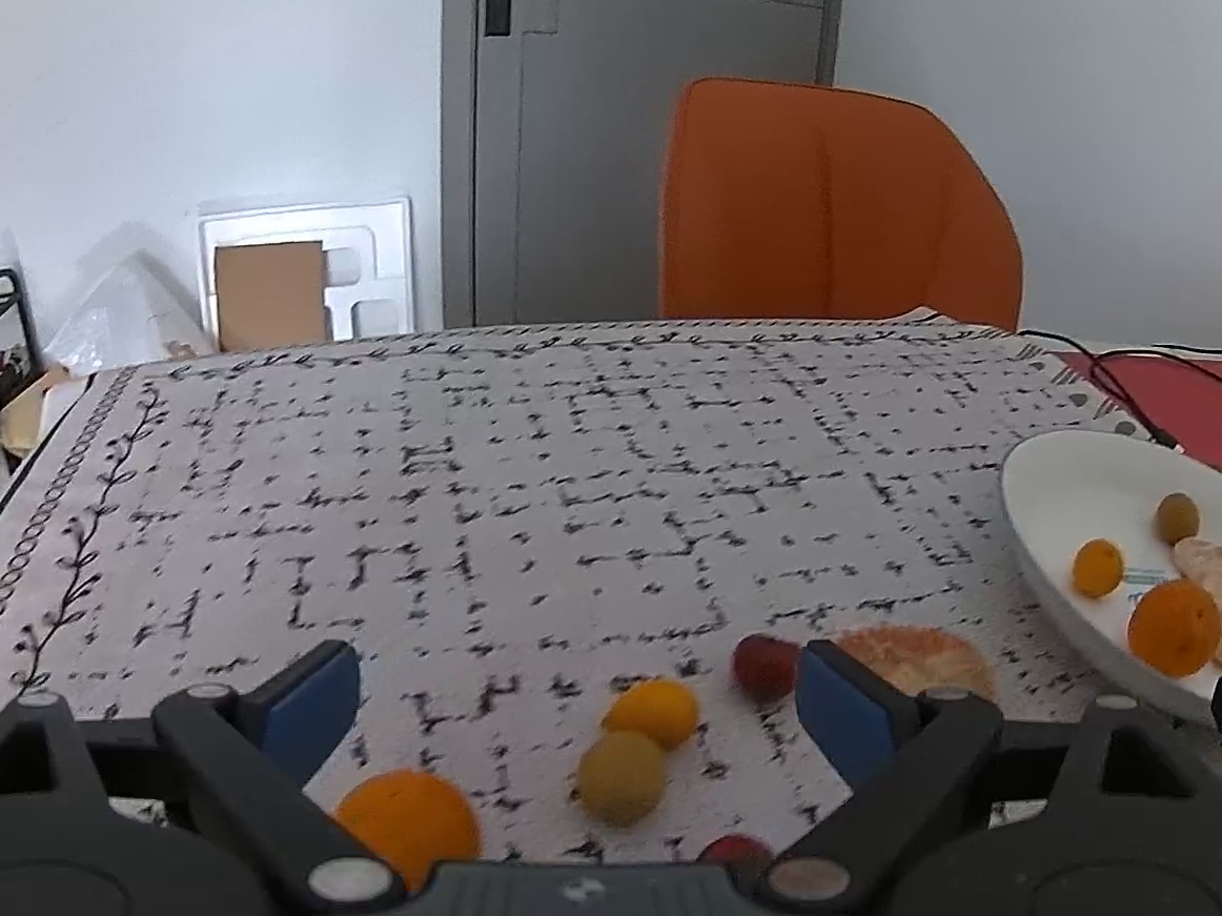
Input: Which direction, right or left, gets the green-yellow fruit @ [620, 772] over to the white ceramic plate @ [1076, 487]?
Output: Right
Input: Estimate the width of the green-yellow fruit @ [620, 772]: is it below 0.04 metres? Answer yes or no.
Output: Yes
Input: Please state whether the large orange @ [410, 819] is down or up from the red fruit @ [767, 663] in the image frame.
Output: Down
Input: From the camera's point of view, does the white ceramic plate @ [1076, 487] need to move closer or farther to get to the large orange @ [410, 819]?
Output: Closer
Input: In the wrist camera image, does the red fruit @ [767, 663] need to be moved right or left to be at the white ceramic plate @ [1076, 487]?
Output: Right
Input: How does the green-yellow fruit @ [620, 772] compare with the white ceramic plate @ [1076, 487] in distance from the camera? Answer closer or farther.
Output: Closer
